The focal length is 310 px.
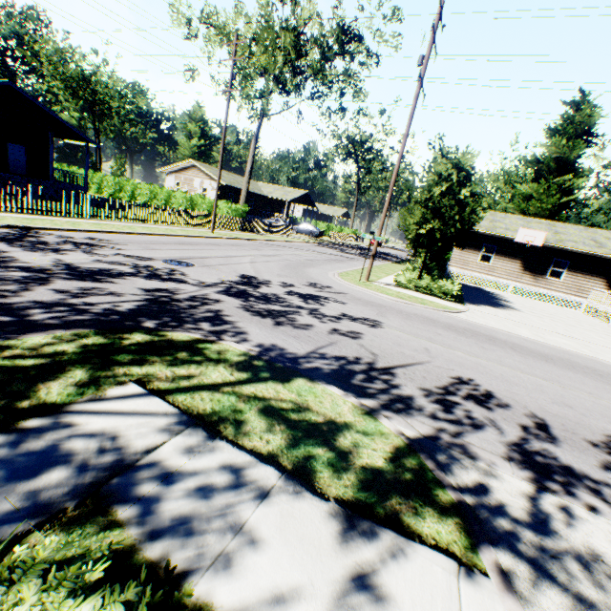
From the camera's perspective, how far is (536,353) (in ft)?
31.5

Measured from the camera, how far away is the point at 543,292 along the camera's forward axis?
963 inches

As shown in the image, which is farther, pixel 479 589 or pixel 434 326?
pixel 434 326

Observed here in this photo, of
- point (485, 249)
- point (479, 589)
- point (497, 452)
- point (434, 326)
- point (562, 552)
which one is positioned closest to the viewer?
point (479, 589)

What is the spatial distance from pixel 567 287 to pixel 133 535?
3056 cm

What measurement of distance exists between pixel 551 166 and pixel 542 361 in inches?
1332

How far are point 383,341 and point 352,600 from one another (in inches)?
234

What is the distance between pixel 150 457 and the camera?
9.49ft

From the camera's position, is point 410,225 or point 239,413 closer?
point 239,413

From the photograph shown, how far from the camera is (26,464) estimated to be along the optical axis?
8.44 feet

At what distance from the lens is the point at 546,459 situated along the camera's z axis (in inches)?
171

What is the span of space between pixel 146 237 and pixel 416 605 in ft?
54.0

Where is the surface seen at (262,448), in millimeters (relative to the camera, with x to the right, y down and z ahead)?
(-470, 1544, 3305)

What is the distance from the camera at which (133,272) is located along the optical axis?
8.78 m

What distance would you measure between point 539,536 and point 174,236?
718 inches

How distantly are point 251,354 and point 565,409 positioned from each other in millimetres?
6326

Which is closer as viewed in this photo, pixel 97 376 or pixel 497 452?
pixel 97 376

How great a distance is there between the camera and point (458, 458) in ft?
13.0

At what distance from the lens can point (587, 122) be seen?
2998 cm

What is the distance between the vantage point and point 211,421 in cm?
353

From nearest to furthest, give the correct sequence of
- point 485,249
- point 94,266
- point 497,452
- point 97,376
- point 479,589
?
point 479,589 → point 97,376 → point 497,452 → point 94,266 → point 485,249

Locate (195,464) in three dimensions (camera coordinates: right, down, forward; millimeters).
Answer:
(-1059, 1526, 2934)

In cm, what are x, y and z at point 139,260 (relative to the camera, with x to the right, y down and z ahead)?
(-562, -154, 1036)
